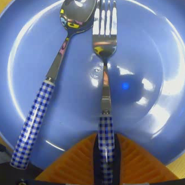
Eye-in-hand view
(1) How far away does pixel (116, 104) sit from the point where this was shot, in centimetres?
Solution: 16.1 centimetres
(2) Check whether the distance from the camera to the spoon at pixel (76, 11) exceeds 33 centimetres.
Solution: no
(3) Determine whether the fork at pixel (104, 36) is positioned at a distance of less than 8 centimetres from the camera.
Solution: no
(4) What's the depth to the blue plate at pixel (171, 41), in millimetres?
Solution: 149 millimetres
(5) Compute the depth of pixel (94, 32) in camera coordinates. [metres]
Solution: 0.151 metres
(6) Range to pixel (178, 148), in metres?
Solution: 0.138 metres
